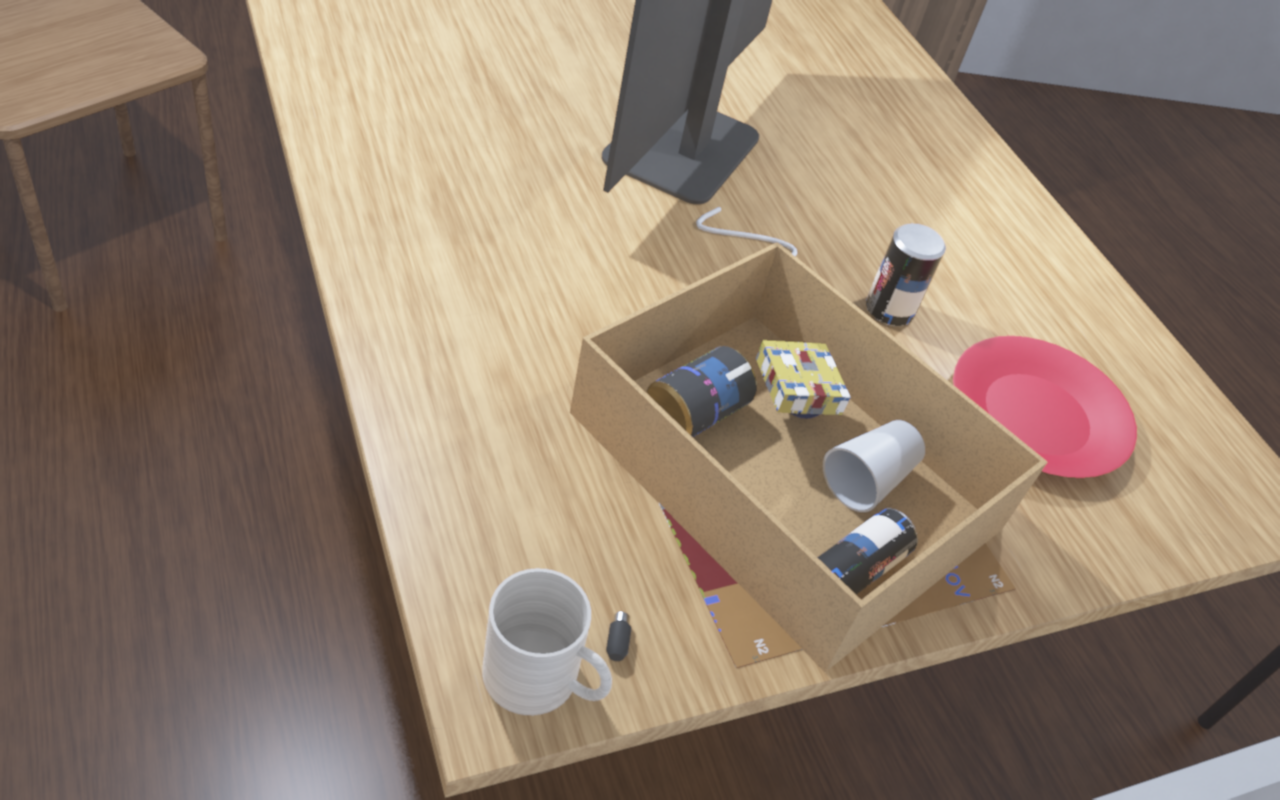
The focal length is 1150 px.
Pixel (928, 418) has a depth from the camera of 1.29 m.
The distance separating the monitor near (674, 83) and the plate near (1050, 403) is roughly 0.62 m.
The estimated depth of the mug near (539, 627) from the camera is 1.09 m.
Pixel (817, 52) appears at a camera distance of 1.91 m.
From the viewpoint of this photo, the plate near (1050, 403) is 1.43 m away.
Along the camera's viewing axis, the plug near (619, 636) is 1.09 m out.
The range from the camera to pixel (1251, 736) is 2.17 m.
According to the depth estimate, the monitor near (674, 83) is 1.48 m from the camera.
